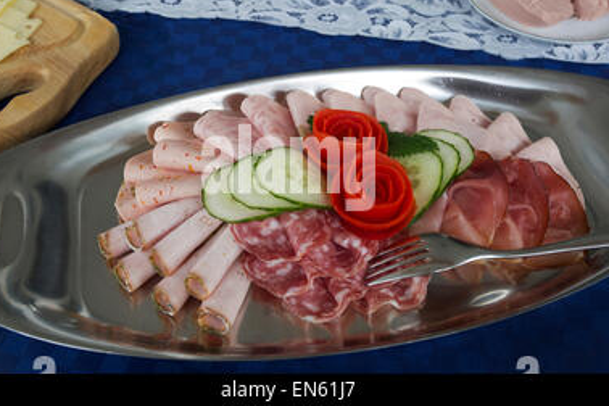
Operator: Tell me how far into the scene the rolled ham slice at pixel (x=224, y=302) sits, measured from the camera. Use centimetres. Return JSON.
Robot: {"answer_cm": 61.9}
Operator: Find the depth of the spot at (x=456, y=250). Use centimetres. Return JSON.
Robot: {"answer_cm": 62.1}
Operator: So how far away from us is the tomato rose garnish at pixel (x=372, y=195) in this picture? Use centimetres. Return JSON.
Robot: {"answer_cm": 58.9}
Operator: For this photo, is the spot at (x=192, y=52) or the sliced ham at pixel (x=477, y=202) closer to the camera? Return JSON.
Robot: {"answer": "sliced ham at pixel (x=477, y=202)"}
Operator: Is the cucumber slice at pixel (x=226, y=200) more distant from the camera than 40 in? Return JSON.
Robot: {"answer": false}
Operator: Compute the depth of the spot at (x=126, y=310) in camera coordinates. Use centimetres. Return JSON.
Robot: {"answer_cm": 63.7}
